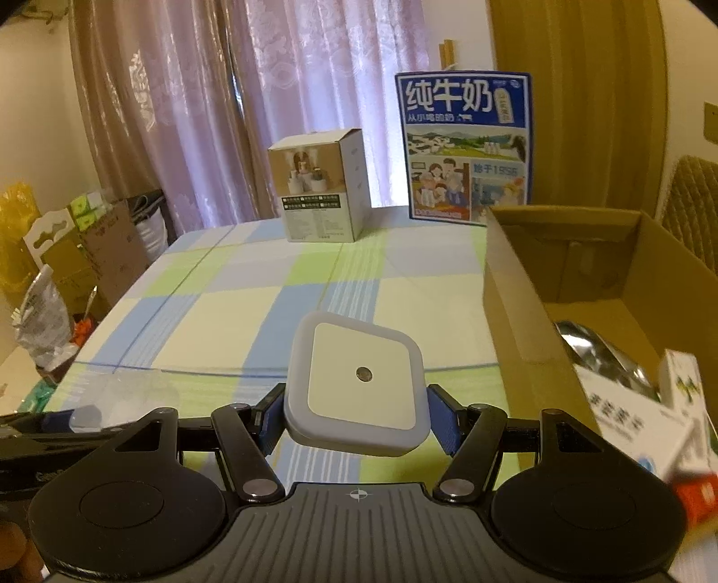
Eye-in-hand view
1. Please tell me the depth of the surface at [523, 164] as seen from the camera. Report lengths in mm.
Roughly 454 mm.
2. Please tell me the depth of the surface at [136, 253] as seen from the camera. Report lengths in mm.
Roughly 1213 mm.
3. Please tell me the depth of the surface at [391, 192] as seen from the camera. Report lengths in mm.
Roughly 1441 mm.
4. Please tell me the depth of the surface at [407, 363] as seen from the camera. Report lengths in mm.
Roughly 139 mm.
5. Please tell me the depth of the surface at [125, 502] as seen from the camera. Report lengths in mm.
Roughly 43 mm.
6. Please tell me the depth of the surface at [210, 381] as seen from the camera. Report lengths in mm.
Roughly 350 mm.
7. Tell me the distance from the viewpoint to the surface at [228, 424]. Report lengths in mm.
Roughly 82 mm.
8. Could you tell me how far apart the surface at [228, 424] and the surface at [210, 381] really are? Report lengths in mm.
Roughly 302 mm.
